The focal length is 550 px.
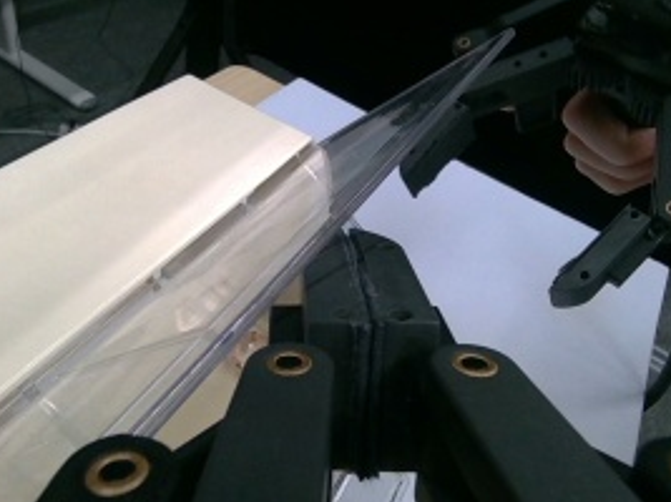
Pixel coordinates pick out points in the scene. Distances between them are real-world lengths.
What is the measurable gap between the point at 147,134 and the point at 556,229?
559 millimetres

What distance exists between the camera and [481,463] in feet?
0.198

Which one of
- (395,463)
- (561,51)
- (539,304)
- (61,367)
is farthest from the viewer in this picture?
(539,304)

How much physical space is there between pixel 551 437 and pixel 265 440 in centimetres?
3.1

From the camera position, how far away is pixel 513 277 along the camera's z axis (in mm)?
574

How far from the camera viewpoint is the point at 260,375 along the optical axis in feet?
0.233

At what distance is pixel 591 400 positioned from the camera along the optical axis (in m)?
0.490

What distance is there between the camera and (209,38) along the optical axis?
145.2cm

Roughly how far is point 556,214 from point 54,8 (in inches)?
87.76

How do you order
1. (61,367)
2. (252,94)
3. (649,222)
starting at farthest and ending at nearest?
(252,94) > (649,222) > (61,367)

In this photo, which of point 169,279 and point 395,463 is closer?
point 395,463

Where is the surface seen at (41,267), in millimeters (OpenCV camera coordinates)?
(-80, 4, 142)

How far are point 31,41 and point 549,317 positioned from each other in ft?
6.889

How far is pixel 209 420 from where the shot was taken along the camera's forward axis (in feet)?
1.256

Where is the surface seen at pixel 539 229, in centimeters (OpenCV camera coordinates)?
(23.2, -2.5, 64.0)

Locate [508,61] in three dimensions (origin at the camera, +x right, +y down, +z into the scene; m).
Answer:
(0.076, -0.083, 0.242)

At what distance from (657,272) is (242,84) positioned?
0.575 m

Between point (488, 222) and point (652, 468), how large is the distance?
58.6 centimetres

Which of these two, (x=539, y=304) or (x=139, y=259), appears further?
(x=539, y=304)

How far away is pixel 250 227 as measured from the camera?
18.5cm

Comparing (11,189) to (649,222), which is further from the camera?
(649,222)

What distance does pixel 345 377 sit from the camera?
0.277ft

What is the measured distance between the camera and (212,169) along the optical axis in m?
0.187
